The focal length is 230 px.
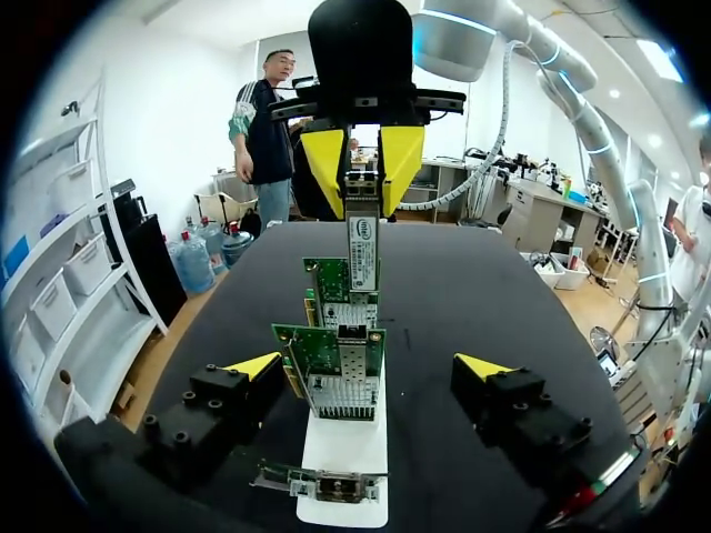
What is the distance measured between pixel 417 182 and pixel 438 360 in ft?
8.675

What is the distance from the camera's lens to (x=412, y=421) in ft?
0.678

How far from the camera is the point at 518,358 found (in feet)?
0.863

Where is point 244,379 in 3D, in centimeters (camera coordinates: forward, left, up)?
(6.9, 4.3, -3.8)

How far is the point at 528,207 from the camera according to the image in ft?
4.891

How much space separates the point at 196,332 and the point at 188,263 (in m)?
1.518

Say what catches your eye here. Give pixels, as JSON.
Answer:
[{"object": "silver optical module", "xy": [363, 238]}]

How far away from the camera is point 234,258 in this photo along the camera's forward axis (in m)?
1.433

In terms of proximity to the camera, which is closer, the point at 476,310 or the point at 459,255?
the point at 476,310

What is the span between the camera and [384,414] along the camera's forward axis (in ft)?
0.696

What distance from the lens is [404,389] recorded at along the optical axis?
241mm

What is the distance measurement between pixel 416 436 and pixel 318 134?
0.281 m

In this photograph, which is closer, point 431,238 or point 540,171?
point 431,238

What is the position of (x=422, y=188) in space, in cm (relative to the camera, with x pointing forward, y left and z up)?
(247.3, -63.4, 94.2)

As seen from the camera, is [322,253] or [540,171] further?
[540,171]

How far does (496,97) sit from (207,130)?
11.502ft

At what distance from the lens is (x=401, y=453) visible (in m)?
0.176

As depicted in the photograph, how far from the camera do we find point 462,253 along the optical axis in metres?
0.507
